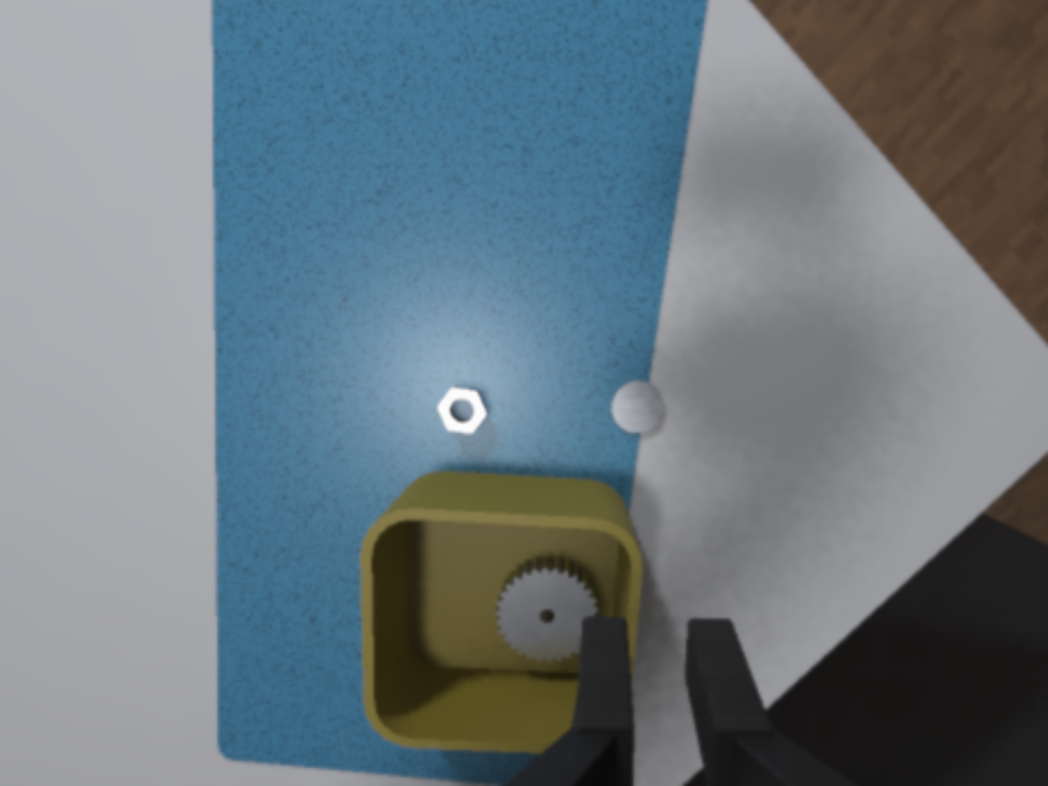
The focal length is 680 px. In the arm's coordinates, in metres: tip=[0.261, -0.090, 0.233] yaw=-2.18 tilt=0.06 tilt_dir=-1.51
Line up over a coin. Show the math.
Coin: pixel (637, 406)
Going straight down, the gripper lands at: (599, 432)
Error right in the picture ~ 0.018 m
Error up in the picture ~ 0.014 m
Picture right, in the arm's axes = (cos(yaw), sin(yaw)) = (cos(-2.18), sin(-2.18)) = (-0.572, -0.820)
Picture up, in the arm's axes = (-sin(yaw), cos(yaw)) = (0.820, -0.572)
Move = error right * picture right + error up * picture up = 0.018 * (-0.572, -0.820) + 0.014 * (0.820, -0.572) = (0.001, -0.023) m
New position = tip + move = (0.261, -0.090) + (0.001, -0.023) = (0.262, -0.113) m
Distance to move = sqrt(0.001**2 + (-0.023)**2) = 0.023 m
Lined up to begin with (within 0.02 m)? 0.023 >= 0.02, so no
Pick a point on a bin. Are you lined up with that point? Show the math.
Bin: pixel (453, 594)
Going straight down, the gripper lands at: (599, 432)
Error right in the picture ~ -0.076 m
Error up in the picture ~ -0.085 m
Picture right, in the arm's axes = (cos(yaw), sin(yaw)) = (cos(-2.18), sin(-2.18)) = (-0.572, -0.820)
Picture up, in the arm's axes = (-sin(yaw), cos(yaw)) = (0.820, -0.572)
Move = error right * picture right + error up * picture up = -0.076 * (-0.572, -0.820) + (-0.085) * (0.820, -0.572) = (-0.026, 0.111) m
New position = tip + move = (0.261, -0.090) + (-0.026, 0.111) = (0.235, 0.021) m
Distance to move = sqrt((-0.026)**2 + 0.111**2) = 0.114 m
Lined up (within 0.02 m)? 0.114 >= 0.02, so no
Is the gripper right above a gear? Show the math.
Gear: pixel (546, 592)
Going straight down, the gripper lands at: (599, 432)
Error right in the picture ~ -0.026 m
Error up in the picture ~ -0.076 m
Picture right, in the arm's axes = (cos(yaw), sin(yaw)) = (cos(-2.18), sin(-2.18)) = (-0.572, -0.820)
Picture up, in the arm's axes = (-sin(yaw), cos(yaw)) = (0.820, -0.572)
Move = error right * picture right + error up * picture up = -0.026 * (-0.572, -0.820) + (-0.076) * (0.820, -0.572) = (-0.047, 0.065) m
New position = tip + move = (0.261, -0.090) + (-0.047, 0.065) = (0.214, -0.025) m
Distance to move = sqrt((-0.047)**2 + 0.065**2) = 0.080 m
Lined up (within 0.02 m)? 0.080 >= 0.02, so no
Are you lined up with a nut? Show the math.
Nut: pixel (449, 408)
Going straight down, the gripper lands at: (599, 432)
Error right in the picture ~ -0.073 m
Error up in the picture ~ 0.014 m
Picture right, in the arm's axes = (cos(yaw), sin(yaw)) = (cos(-2.18), sin(-2.18)) = (-0.572, -0.820)
Picture up, in the arm's axes = (-sin(yaw), cos(yaw)) = (0.820, -0.572)
Move = error right * picture right + error up * picture up = -0.073 * (-0.572, -0.820) + 0.014 * (0.820, -0.572) = (0.053, 0.052) m
New position = tip + move = (0.261, -0.090) + (0.053, 0.052) = (0.314, -0.038) m
Distance to move = sqrt(0.053**2 + 0.052**2) = 0.074 m
Lined up (within 0.02 m)? 0.074 >= 0.02, so no
